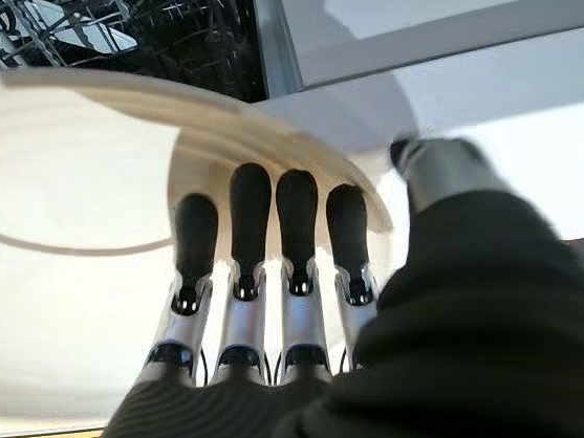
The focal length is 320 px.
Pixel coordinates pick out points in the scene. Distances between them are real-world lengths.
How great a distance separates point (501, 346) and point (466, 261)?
0.044 feet

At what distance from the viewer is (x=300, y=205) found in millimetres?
103

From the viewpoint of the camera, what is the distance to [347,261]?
106 millimetres

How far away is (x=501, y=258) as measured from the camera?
0.055 m

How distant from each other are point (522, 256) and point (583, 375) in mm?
18

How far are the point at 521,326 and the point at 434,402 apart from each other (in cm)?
1.7

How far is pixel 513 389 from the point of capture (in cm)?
4.4

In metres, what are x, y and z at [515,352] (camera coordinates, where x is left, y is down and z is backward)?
(-0.031, 0.018, -0.047)

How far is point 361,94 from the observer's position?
143 millimetres

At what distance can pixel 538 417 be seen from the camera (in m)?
0.042

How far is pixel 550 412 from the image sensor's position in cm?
4.2

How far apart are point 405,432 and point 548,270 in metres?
0.033

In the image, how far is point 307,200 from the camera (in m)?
0.103

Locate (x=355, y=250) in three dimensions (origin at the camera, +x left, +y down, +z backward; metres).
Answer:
(-0.021, 0.010, -0.106)

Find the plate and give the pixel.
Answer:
(56, 200)
